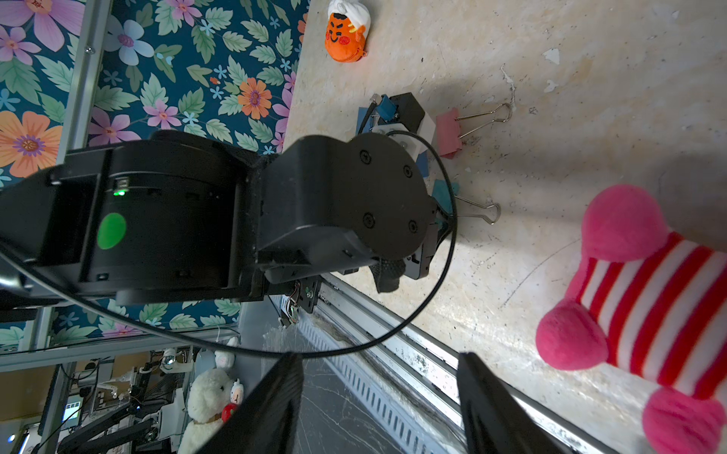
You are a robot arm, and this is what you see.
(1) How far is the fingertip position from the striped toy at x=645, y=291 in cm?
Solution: Looks like 15.3 centimeters.
